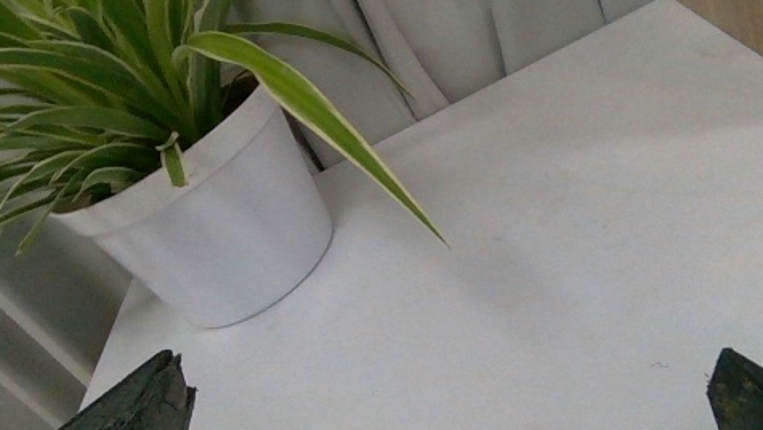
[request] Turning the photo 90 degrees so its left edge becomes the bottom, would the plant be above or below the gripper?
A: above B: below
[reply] B: below
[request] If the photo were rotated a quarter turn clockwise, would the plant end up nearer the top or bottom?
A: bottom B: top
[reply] B: top
